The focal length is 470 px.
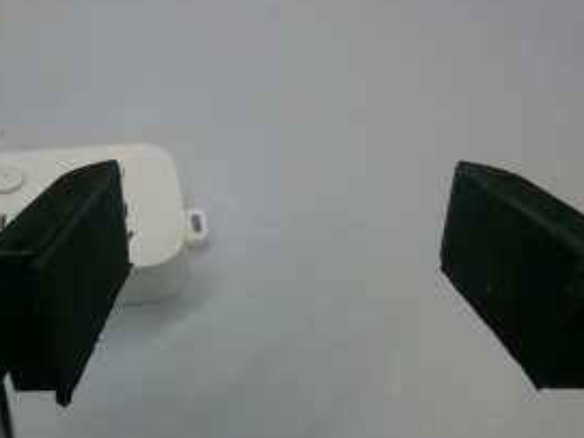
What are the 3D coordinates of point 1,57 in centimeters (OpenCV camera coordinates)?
(-18.2, -10.1, 27.6)

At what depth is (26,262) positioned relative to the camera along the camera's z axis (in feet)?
0.22

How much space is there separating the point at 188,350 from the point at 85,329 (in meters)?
0.12

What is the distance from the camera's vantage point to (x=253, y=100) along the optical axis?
0.960 feet

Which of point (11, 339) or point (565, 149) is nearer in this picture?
point (11, 339)

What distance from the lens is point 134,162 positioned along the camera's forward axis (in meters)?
0.21

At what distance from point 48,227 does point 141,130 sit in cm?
19.9

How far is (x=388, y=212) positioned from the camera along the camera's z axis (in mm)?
258

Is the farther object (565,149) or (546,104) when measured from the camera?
(546,104)

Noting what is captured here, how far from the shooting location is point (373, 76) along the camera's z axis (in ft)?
1.08

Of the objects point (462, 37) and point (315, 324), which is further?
point (462, 37)

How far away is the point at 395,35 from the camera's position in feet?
1.20

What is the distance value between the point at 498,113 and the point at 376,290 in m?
0.18

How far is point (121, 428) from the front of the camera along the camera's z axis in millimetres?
172

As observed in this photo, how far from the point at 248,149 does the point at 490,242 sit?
0.619 ft

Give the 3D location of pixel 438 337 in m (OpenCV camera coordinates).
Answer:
(0.066, 0.054, 0.219)

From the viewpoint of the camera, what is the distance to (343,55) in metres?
0.34

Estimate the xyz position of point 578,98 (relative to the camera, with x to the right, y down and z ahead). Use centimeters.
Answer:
(20.9, -8.9, 35.7)

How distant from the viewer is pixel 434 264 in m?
0.24

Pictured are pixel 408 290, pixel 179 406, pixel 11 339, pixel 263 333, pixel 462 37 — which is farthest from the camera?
pixel 462 37

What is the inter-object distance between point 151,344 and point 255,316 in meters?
0.05

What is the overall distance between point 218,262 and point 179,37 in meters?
0.18

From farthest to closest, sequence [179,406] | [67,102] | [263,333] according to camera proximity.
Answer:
1. [67,102]
2. [263,333]
3. [179,406]
